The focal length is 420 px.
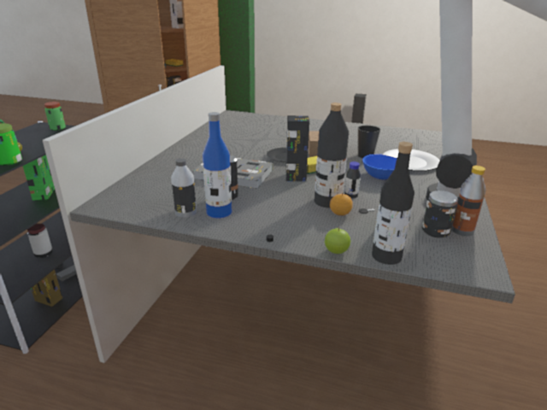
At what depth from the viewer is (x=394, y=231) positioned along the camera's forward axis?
98.9cm

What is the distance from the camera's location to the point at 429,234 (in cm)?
114.8

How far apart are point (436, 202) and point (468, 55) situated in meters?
0.410

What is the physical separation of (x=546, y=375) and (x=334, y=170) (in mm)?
1111

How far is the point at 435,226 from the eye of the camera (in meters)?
1.128

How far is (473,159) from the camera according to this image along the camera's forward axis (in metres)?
1.246

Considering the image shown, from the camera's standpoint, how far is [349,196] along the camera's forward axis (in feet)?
4.417

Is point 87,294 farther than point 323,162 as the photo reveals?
Yes

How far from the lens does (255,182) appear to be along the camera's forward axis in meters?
1.395

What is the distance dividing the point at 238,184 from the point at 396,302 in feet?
3.030

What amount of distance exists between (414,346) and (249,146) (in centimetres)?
103.3

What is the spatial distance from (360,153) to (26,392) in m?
1.468

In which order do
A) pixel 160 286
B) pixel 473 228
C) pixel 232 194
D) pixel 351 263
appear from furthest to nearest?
pixel 160 286 > pixel 232 194 > pixel 473 228 > pixel 351 263

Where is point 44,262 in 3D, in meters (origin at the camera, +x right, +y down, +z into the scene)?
(-0.922, 0.232, 1.682)

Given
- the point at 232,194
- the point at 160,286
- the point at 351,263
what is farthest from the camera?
the point at 160,286

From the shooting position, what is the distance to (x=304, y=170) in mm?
1436

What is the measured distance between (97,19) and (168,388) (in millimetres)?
2019

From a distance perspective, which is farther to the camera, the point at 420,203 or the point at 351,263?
the point at 420,203

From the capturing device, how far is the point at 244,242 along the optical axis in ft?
3.659

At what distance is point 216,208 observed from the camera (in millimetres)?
1211

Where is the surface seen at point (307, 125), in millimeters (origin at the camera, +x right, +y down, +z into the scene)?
(110, -257, 1362)

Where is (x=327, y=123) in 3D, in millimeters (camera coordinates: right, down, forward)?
(154, -232, 1189)

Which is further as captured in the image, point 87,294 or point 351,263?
point 87,294
